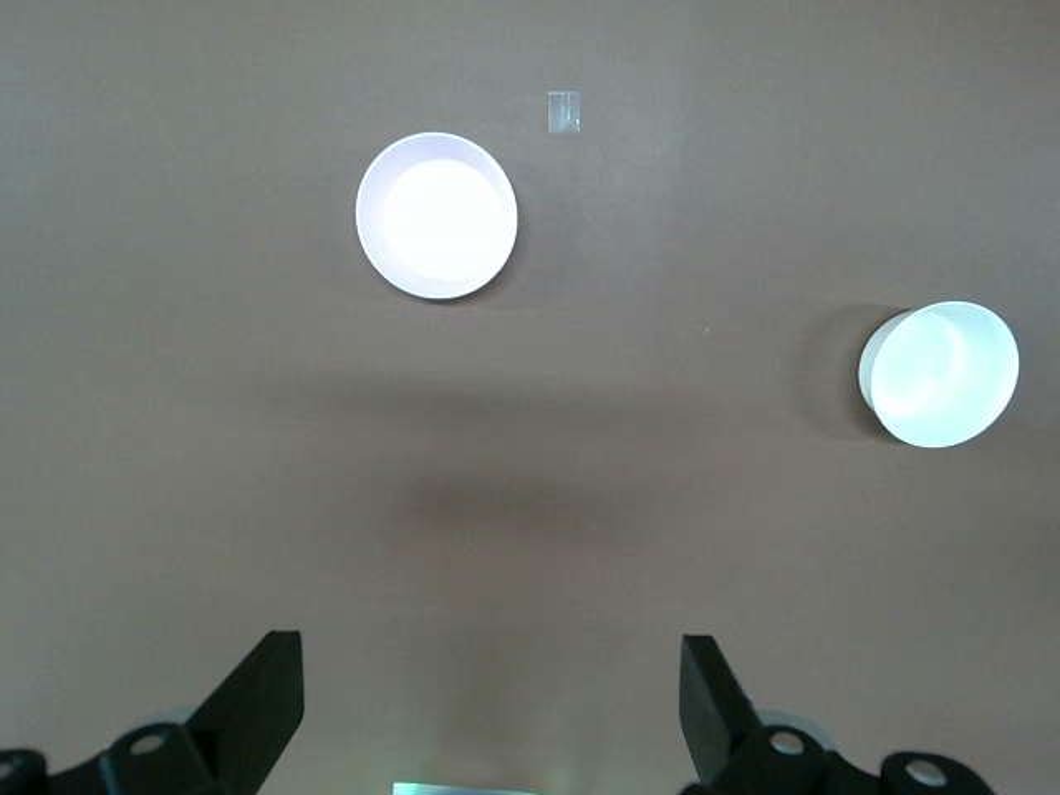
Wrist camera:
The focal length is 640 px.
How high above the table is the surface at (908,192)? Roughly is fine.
Around 0 cm
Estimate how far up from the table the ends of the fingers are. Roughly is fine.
Around 38 cm
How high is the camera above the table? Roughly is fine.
Around 53 cm
